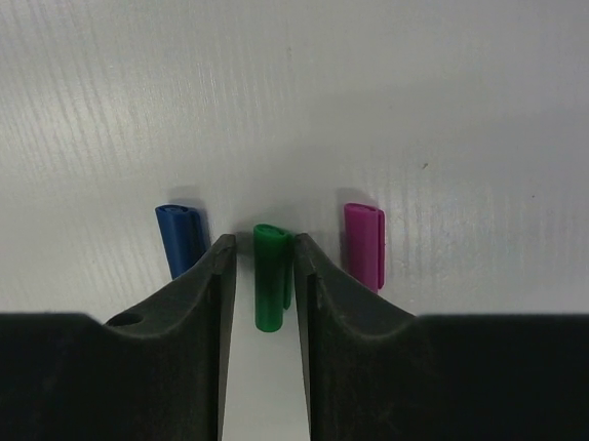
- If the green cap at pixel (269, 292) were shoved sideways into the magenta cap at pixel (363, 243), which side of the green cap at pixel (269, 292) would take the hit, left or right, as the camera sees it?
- Right.
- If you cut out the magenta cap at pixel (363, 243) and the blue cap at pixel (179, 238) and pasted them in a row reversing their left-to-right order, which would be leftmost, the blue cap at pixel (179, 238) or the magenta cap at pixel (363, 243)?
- The magenta cap.
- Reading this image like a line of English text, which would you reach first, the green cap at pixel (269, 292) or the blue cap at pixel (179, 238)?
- The blue cap.
